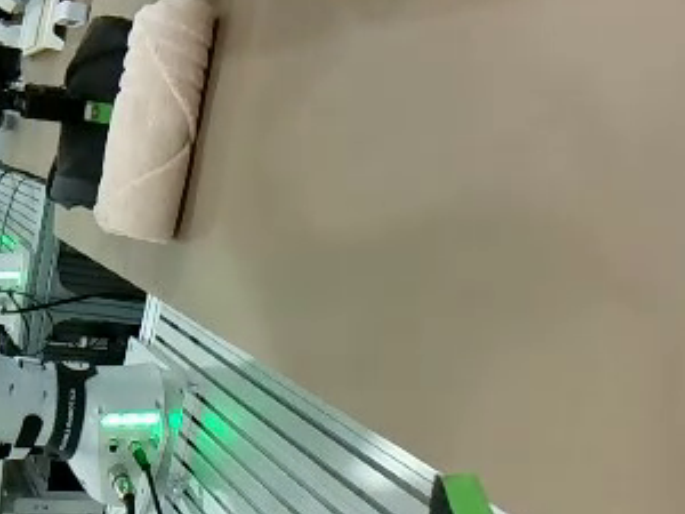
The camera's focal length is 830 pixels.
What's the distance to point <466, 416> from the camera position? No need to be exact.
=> About 39 centimetres.
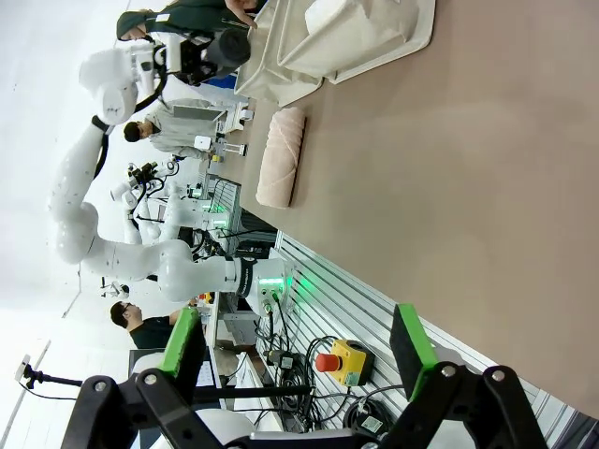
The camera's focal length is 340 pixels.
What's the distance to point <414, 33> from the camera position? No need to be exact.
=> About 38 centimetres.
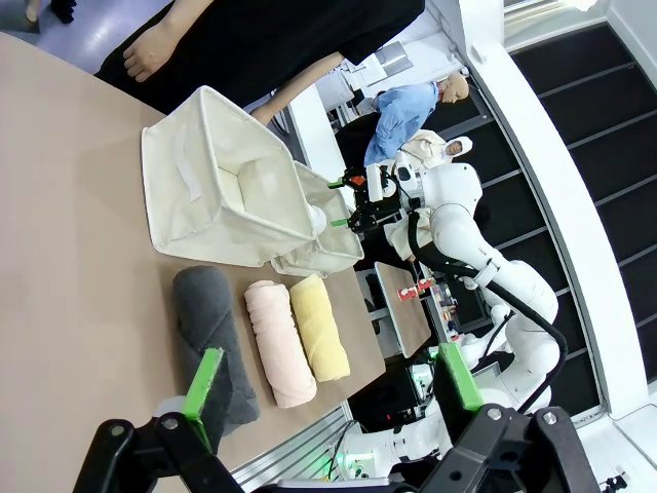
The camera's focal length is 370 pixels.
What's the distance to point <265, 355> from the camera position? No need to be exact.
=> About 59 centimetres.
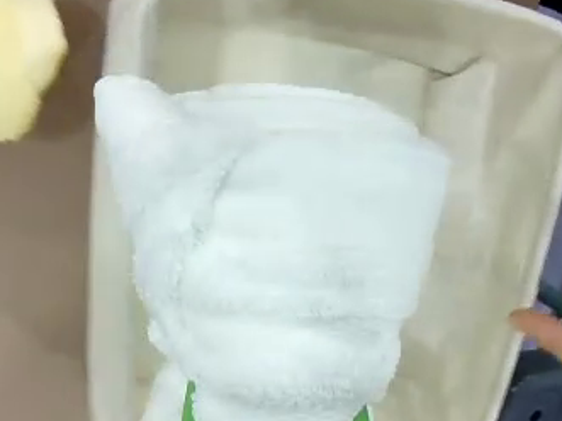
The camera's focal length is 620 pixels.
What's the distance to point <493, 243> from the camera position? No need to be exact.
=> About 35 centimetres.
